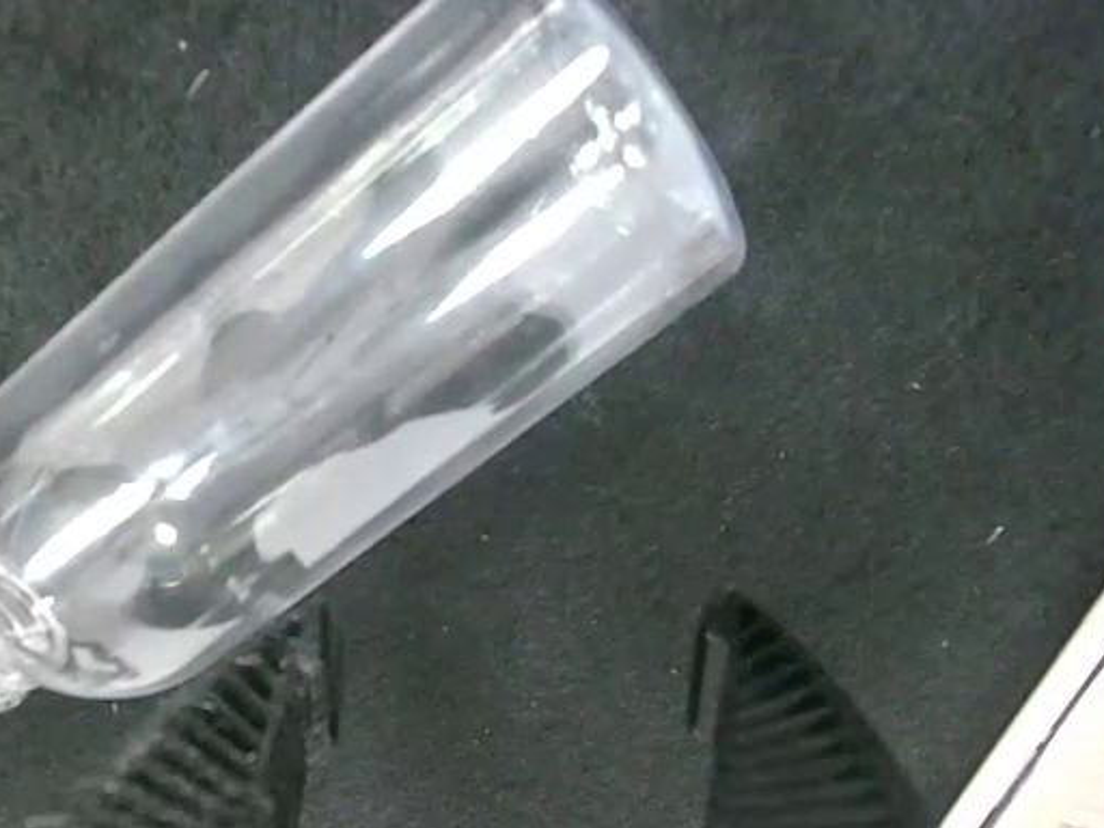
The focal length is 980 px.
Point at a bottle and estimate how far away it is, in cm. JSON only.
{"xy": [497, 205], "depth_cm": 9.7}
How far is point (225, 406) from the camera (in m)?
0.10
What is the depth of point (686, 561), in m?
0.15
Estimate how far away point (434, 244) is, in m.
0.10
